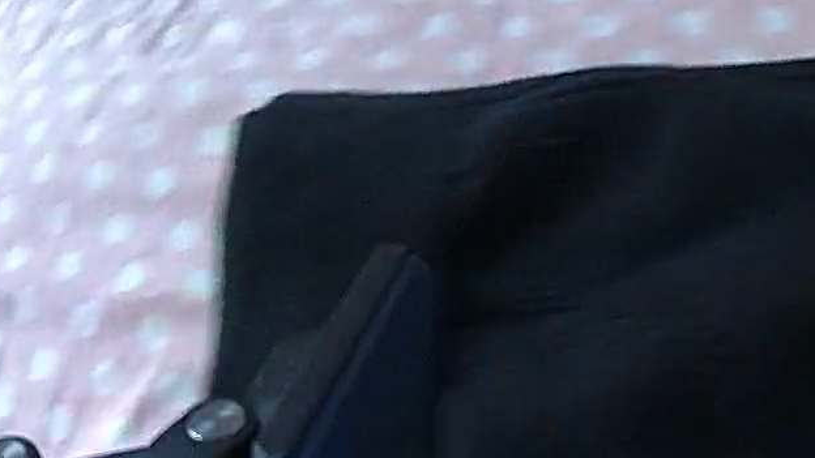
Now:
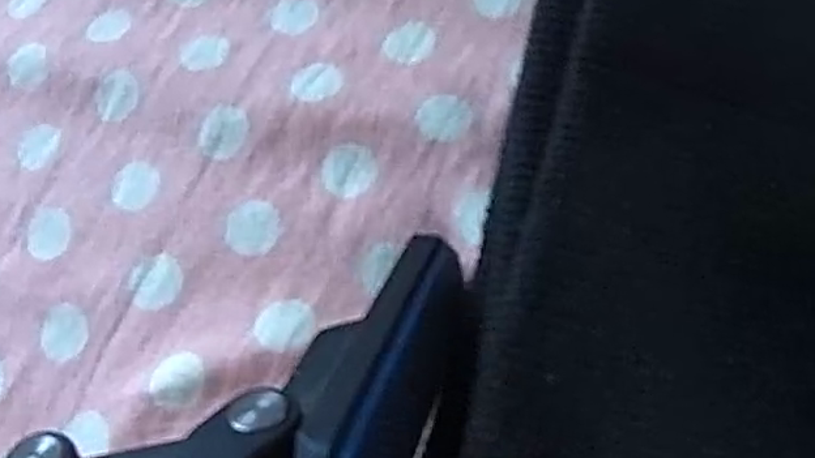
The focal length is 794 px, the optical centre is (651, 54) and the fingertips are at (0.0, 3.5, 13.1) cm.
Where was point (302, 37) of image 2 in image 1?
[121, 244]
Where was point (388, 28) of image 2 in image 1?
[171, 227]
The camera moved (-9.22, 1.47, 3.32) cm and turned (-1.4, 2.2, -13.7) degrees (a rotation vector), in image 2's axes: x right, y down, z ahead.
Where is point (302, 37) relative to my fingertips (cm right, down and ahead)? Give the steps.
Same point in image 1: (121, 244)
Lens distortion: too large to triangulate
Estimated depth ≈ 13.8 cm
Right of the camera ≈ -6.5 cm
Down from the camera ≈ -0.3 cm
Offset = (right, down, depth) - fingertips = (-6.5, -0.3, 13.8) - (0.0, 3.5, 13.1) = (-6.5, -3.8, 0.7) cm
Would the fingertips close on that exact spot? no
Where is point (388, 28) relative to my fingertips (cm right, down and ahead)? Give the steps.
Same point in image 1: (171, 227)
Lens distortion: too large to triangulate
Estimated depth ≈ 14.3 cm
Right of the camera ≈ -4.9 cm
Down from the camera ≈ -0.5 cm
Offset = (right, down, depth) - fingertips = (-4.9, -0.5, 14.3) - (0.0, 3.5, 13.1) = (-4.9, -4.0, 1.2) cm
Would the fingertips close on that exact spot? no
